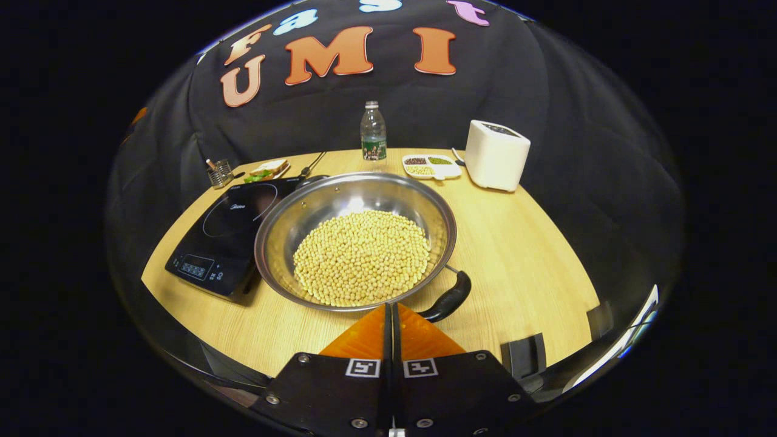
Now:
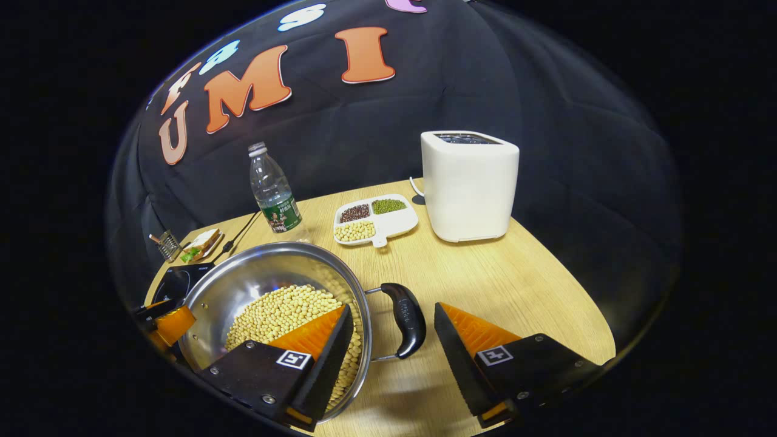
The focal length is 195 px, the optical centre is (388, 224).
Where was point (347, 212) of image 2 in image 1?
[410, 160]
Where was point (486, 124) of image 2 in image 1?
[518, 124]
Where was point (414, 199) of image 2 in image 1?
[456, 161]
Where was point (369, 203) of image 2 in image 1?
[425, 157]
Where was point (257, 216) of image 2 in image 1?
[323, 154]
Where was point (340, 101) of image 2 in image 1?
[409, 83]
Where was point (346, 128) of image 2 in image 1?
[411, 103]
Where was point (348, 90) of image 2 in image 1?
[417, 76]
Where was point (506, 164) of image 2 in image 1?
[522, 151]
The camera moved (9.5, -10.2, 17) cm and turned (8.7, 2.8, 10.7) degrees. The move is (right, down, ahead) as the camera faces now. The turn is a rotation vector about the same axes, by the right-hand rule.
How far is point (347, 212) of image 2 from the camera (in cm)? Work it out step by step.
Match in image 1: (410, 160)
Lens distortion: too large to triangulate
Depth by eye ≈ 40.4 cm
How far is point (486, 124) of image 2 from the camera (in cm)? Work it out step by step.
Match in image 1: (518, 124)
Lens distortion: too large to triangulate
Depth by eye ≈ 52.9 cm
